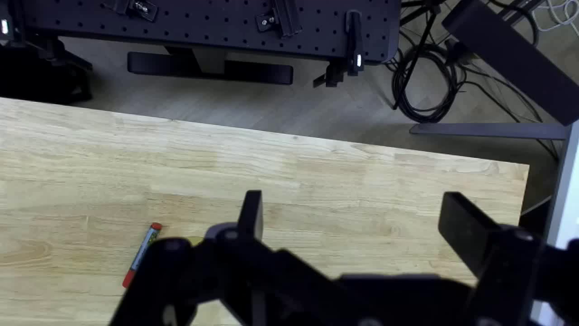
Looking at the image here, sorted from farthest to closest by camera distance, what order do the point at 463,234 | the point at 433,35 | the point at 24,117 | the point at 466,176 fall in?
the point at 433,35 > the point at 466,176 > the point at 24,117 > the point at 463,234

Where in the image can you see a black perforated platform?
(207,27)

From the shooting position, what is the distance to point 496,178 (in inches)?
29.71

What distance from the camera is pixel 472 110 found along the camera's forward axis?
162.0 centimetres

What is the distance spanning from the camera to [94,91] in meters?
1.287

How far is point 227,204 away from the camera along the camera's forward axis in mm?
641

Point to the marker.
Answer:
(144, 251)

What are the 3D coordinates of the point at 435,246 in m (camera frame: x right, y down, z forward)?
(0.323, 0.184, 0.742)

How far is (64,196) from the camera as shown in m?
0.583

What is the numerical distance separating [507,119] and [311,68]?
3.382ft

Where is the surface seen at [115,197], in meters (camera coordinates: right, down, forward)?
(-0.317, 0.059, 0.600)

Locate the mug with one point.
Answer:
(195, 240)

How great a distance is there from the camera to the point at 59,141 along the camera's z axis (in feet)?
1.879

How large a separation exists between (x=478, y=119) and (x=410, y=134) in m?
0.373

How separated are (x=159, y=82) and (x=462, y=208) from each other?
1381 millimetres

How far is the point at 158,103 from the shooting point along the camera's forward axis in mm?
1339

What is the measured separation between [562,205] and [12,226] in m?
1.143

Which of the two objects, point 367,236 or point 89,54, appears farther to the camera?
point 89,54

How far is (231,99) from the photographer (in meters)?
1.397

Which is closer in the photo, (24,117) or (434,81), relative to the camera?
(24,117)
